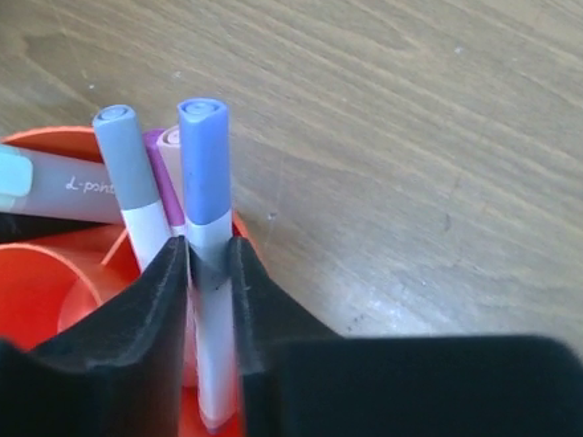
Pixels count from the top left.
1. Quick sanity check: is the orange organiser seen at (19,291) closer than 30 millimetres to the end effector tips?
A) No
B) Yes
A)
